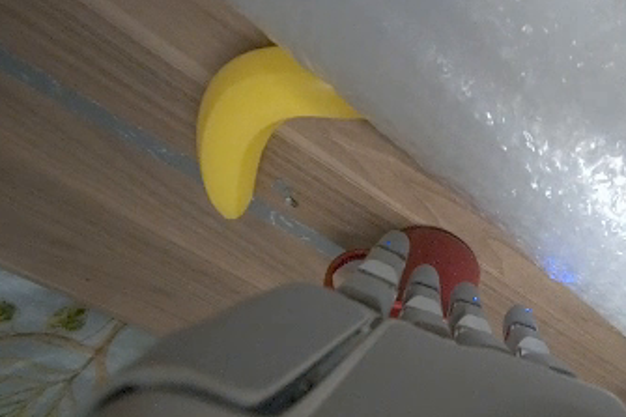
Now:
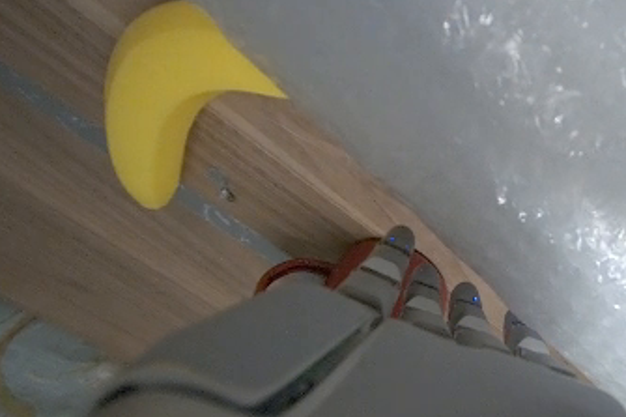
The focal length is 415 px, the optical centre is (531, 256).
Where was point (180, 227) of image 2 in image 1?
[250, 233]
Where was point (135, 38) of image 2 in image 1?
[224, 84]
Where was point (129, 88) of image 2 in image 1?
[221, 124]
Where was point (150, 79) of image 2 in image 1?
[237, 115]
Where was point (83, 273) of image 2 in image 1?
[167, 281]
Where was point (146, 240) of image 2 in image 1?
[221, 246]
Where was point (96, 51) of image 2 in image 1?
[182, 94]
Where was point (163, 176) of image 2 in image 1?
[242, 192]
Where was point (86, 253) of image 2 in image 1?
[171, 263]
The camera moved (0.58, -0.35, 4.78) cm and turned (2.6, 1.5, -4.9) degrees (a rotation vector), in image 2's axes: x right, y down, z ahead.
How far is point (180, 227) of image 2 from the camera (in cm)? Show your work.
Match in image 1: (250, 233)
Lens distortion: small
Corrected for the turn = (250, 233) rotated by (-2.6, -1.5, 4.9) degrees = (237, 227)
Disparity in x = 237 - 180 = 57 px
Pixels from centre = 237 - 531 = -294 px
Depth = (focal length * move right - pixels from centre * move ahead) / disparity = (415 * 0.58 - (-294) * 4.78) / 57 = (240.7 - (-1405.32)) / 57 = 1646.02 / 57 = 28.9 cm
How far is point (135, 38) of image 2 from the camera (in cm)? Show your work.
Match in image 1: (224, 84)
Lens distortion: small, but non-square pixels can throw off triangulation
Depth by eye: about 18.6 cm
